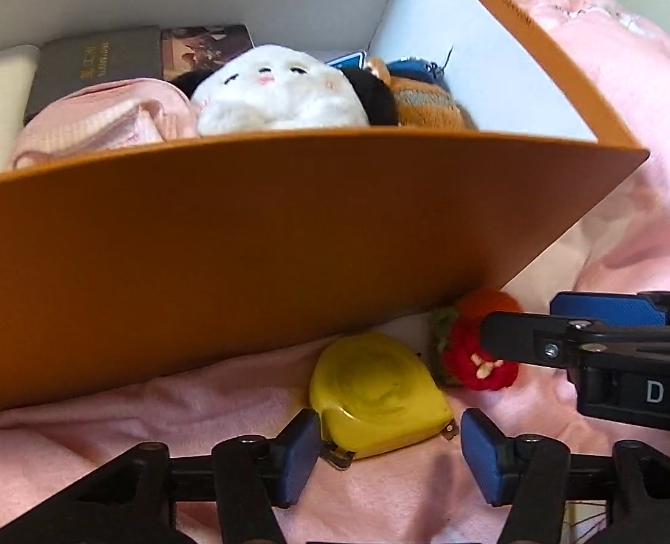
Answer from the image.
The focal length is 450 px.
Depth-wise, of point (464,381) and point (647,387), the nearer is point (647,387).
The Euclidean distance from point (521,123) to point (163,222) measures 7.1 inches.
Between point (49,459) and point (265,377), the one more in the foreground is point (49,459).
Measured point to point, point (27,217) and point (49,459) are 3.8 inches apart.
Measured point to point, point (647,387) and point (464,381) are 4.0 inches apart.
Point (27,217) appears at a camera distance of 3.2 inches.
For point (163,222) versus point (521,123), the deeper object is point (521,123).
